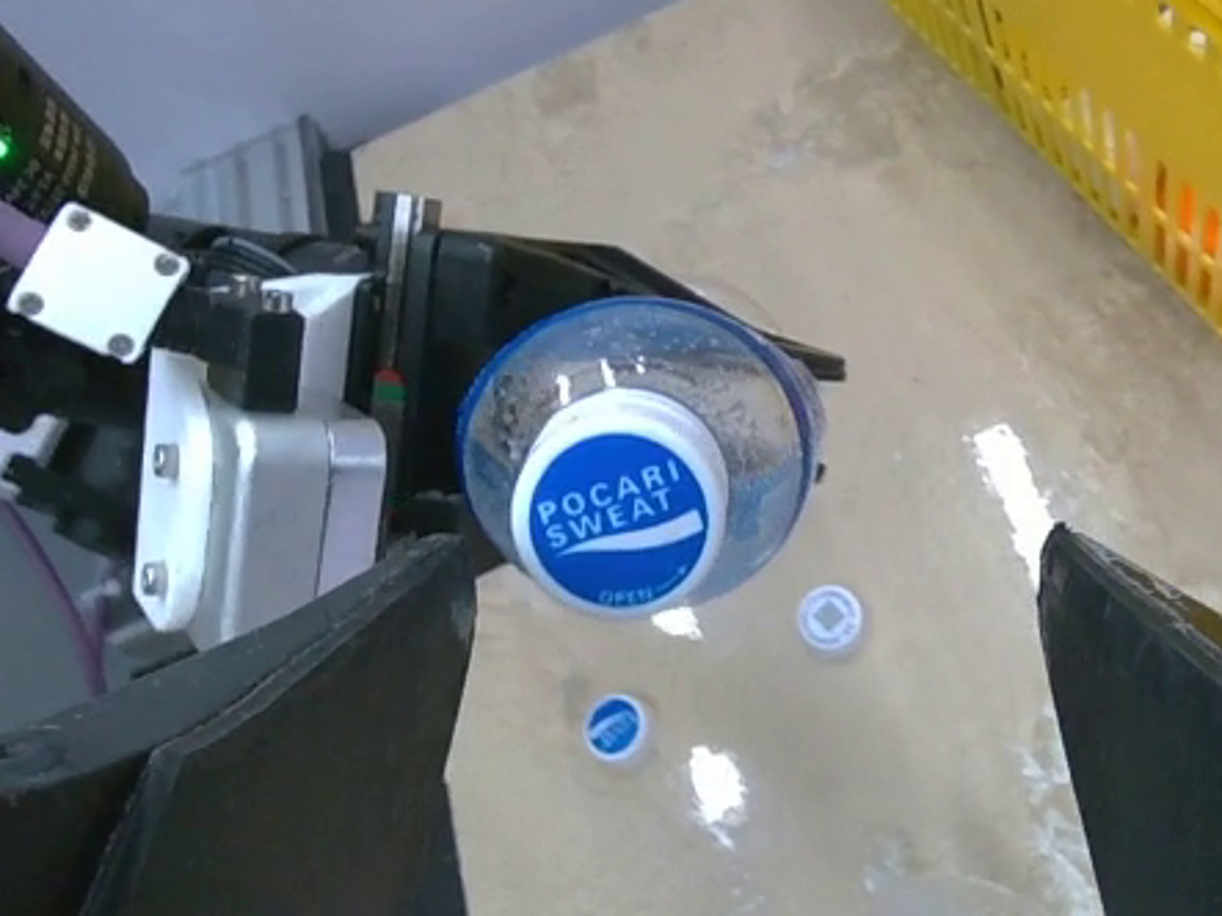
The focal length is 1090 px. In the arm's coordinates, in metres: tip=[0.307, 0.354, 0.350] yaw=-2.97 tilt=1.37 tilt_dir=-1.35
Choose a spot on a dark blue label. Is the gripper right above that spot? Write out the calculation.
Dark blue label: pixel (619, 511)
Spot straight below the gripper: (961, 848)
Offset right in the image ≈ -0.016 m
Offset up in the image ≈ 0.006 m
Image right, in the arm's axes = (cos(yaw), sin(yaw)) = (cos(-2.97), sin(-2.97)) = (-0.985, -0.171)
Image up, in the arm's axes = (-sin(yaw), cos(yaw)) = (0.171, -0.985)
Move = offset right * image right + offset up * image up = -0.016 * (-0.985, -0.171) + 0.006 * (0.171, -0.985) = (0.017, -0.003) m
New position = tip + move = (0.307, 0.354) + (0.017, -0.003) = (0.324, 0.351) m
Length of the move = sqrt(0.017^2 + (-0.003)^2) = 0.017 m
Lined up (within 0.02 m)? 0.017 < 0.02, so yes
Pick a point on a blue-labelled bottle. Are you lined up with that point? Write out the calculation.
Blue-labelled bottle: pixel (638, 437)
Spot straight below the gripper: (961, 848)
Offset right in the image ≈ -0.013 m
Offset up in the image ≈ 0.014 m
Image right, in the arm's axes = (cos(yaw), sin(yaw)) = (cos(-2.97), sin(-2.97)) = (-0.985, -0.171)
Image up, in the arm's axes = (-sin(yaw), cos(yaw)) = (0.171, -0.985)
Move = offset right * image right + offset up * image up = -0.013 * (-0.985, -0.171) + 0.014 * (0.171, -0.985) = (0.015, -0.012) m
New position = tip + move = (0.307, 0.354) + (0.015, -0.012) = (0.322, 0.342) m
Length of the move = sqrt(0.015^2 + (-0.012)^2) = 0.019 m
Lined up (within 0.02 m)? 0.019 < 0.02, so yes
